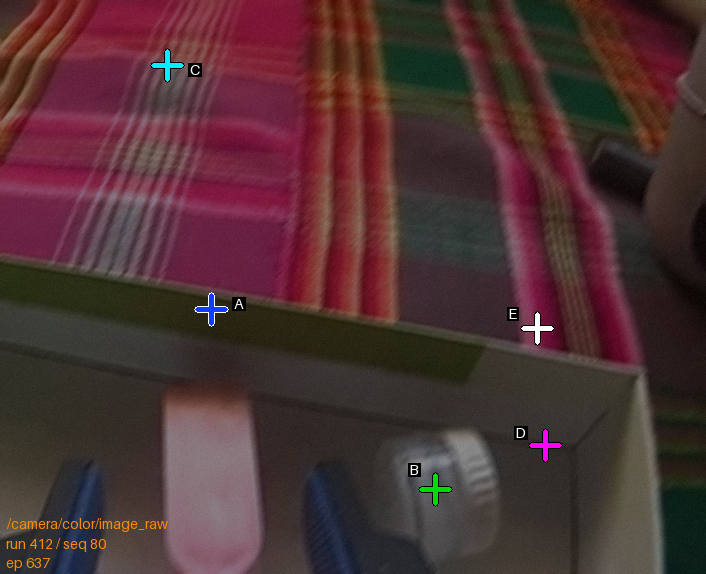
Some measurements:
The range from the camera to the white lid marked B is 12 cm.
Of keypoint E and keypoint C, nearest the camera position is keypoint E.
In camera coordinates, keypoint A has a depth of 14 cm.
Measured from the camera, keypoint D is 16 cm away.
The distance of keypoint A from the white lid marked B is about 6 cm.
